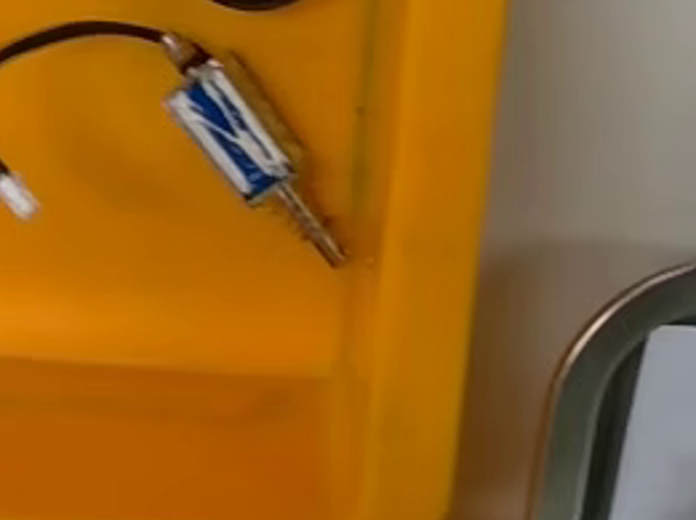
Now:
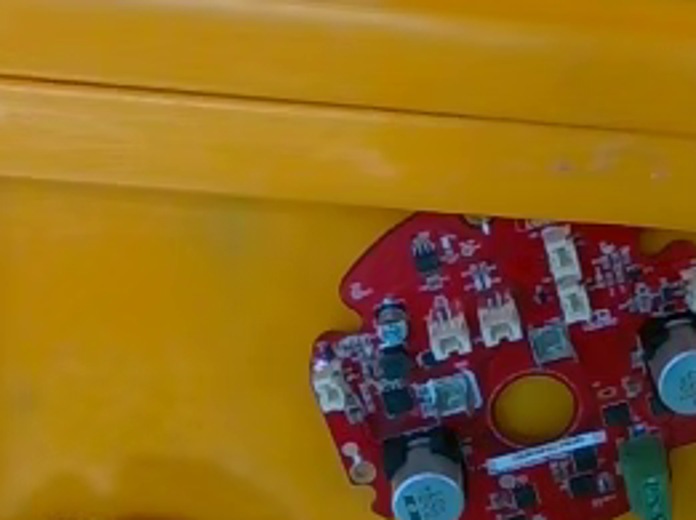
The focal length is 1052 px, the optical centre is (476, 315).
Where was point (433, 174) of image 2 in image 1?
out of view
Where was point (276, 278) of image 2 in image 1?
out of view
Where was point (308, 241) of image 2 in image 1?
out of view
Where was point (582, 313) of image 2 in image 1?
out of view
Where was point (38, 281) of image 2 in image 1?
out of view
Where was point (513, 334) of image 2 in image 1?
out of view
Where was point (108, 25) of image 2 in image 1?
out of view
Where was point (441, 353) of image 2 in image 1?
out of view
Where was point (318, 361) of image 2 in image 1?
out of view
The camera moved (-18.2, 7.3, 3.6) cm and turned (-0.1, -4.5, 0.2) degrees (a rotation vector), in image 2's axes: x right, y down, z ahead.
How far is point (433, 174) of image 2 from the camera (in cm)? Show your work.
Match in image 1: out of view, so can't triangulate
Estimated depth ≈ 16.1 cm
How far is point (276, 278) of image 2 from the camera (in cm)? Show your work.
Match in image 1: out of view, so can't triangulate
Estimated depth ≈ 23.3 cm
